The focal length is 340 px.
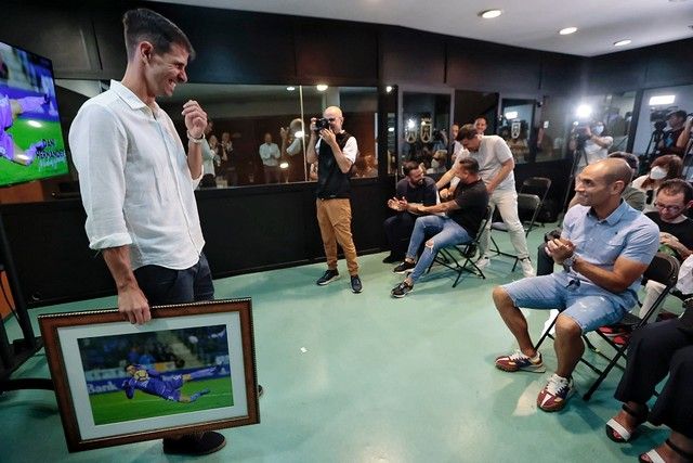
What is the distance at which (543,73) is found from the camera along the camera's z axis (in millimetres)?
5078

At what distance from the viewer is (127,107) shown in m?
1.06

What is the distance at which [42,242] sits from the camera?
112 inches

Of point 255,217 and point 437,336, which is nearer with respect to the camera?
point 437,336

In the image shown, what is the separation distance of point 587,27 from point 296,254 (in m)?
4.23

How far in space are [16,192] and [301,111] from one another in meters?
2.88

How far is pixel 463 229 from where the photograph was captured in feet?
10.00

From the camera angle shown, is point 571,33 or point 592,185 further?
point 571,33

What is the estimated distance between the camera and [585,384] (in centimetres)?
184

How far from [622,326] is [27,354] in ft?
11.2

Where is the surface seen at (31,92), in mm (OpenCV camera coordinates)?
(-1769, -779, 1894)

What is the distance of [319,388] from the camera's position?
1.86m

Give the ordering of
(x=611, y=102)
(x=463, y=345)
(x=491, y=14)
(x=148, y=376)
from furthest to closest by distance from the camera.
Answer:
(x=611, y=102)
(x=491, y=14)
(x=463, y=345)
(x=148, y=376)

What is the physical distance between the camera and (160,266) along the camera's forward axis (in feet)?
3.80

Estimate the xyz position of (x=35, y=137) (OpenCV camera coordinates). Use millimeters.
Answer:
(-1763, -534, 1907)

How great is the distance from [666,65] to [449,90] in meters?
3.43

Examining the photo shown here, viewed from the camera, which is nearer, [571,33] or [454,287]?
[454,287]

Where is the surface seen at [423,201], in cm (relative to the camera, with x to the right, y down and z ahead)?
(80, -31, 347)

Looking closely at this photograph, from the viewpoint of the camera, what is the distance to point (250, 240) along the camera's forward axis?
3.52 m

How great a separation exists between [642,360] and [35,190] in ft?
13.7

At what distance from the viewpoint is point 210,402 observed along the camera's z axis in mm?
1283

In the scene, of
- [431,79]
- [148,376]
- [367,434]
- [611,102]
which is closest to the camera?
[148,376]

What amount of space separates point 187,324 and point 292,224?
2.53 m
